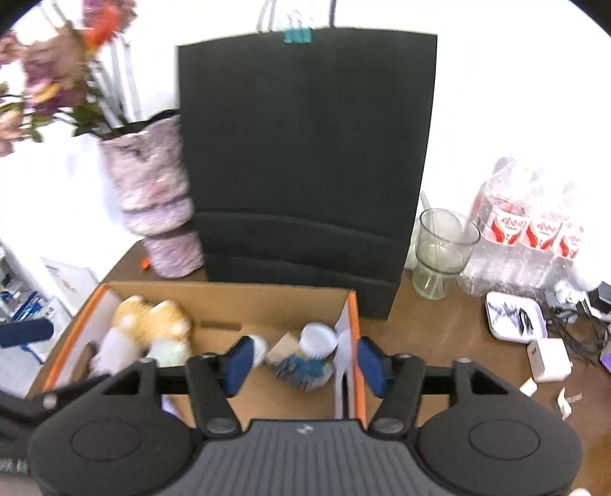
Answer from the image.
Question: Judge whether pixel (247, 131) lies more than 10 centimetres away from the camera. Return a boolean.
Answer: true

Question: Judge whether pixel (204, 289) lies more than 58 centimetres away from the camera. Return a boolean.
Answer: false

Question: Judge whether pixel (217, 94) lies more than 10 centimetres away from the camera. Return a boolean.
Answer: true

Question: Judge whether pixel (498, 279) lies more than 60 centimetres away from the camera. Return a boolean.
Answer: false

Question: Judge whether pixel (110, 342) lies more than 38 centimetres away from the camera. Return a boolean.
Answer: false

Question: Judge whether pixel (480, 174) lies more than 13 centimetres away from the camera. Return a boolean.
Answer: true

